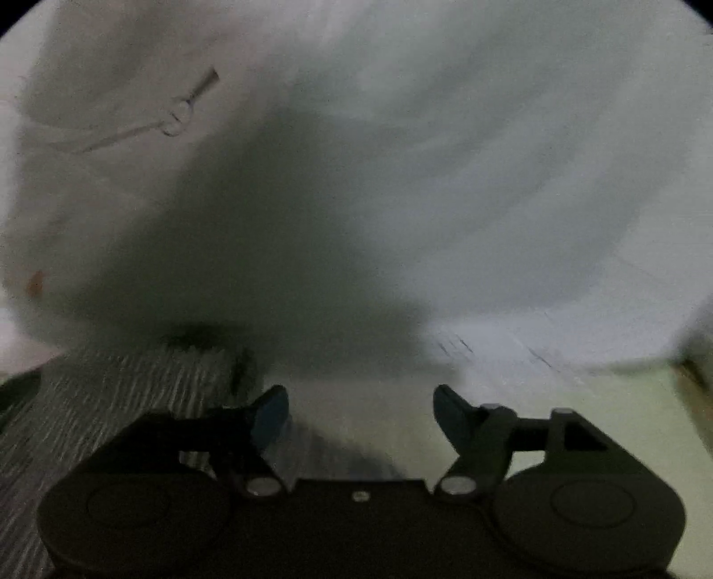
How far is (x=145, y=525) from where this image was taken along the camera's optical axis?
0.128 feet

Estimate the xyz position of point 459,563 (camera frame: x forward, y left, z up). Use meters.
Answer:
(0.038, -0.014, -0.038)

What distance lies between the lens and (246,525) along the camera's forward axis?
45mm

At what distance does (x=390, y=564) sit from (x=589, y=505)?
3.7cm

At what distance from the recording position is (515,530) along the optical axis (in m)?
0.042

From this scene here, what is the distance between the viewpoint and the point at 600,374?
0.252 meters

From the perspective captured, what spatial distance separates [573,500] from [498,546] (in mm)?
18

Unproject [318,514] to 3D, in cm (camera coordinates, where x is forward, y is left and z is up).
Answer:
(5.0, 0.8, -3.5)

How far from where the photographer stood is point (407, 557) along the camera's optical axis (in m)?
0.040

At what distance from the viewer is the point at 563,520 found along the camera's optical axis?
0.041 meters

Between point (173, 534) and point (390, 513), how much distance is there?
3.8cm

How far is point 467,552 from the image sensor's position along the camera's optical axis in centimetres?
4.0

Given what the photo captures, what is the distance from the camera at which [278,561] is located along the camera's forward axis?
0.125 ft

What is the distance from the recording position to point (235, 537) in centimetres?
4.2

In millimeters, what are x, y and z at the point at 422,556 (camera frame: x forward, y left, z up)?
(40, -9, -37)

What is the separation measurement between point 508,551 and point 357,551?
0.078ft
